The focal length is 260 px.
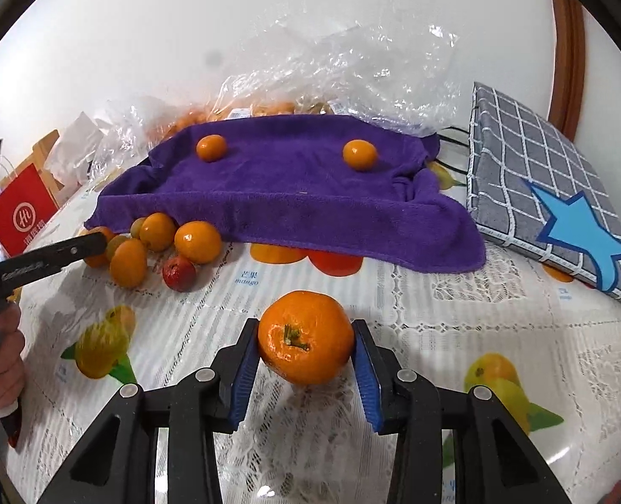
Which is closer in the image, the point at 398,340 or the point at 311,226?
the point at 398,340

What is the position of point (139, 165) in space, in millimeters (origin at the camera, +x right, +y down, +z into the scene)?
(-219, -113, 269)

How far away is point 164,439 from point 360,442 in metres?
0.099

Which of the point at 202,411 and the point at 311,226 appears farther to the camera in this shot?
the point at 311,226

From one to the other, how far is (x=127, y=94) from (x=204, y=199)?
0.624 meters

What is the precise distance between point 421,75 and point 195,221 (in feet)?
1.028

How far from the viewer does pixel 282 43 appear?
34.9cm

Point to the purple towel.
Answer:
(292,192)

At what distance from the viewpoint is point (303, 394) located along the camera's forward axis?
0.372 feet

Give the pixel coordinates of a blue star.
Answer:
(546, 200)

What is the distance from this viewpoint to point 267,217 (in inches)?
7.08

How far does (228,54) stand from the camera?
0.402m

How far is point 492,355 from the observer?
115 mm

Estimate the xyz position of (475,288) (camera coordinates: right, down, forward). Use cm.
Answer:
(11.1, 2.4, 14.9)

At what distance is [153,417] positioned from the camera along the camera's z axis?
0.190ft

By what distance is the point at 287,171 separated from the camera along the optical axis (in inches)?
10.37

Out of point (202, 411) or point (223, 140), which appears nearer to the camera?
point (202, 411)

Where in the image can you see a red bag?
(22, 217)

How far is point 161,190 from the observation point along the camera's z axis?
266mm

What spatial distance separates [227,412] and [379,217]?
0.137 m
